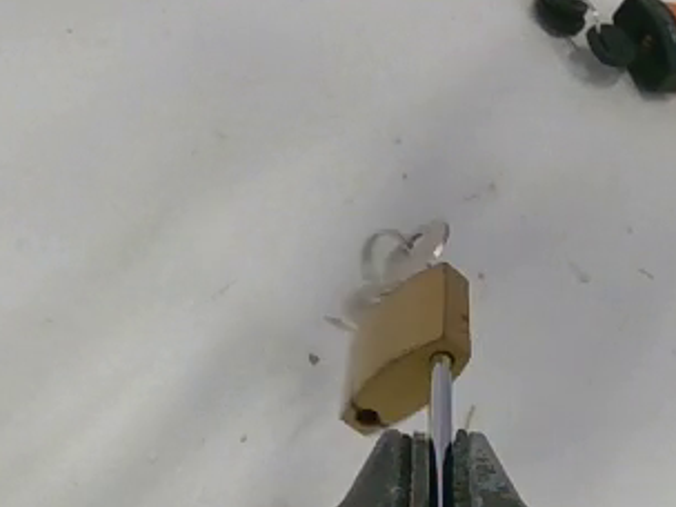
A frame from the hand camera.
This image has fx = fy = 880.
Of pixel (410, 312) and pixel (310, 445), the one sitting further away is pixel (310, 445).
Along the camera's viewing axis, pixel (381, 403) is 17.1 cm out.
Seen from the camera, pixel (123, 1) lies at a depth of 34.1 cm.
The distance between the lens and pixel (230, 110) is 32.6 cm.
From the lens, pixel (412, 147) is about 33.8 cm away.
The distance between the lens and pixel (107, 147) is 30.4 cm.
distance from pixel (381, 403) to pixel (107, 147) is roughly 16.9 cm
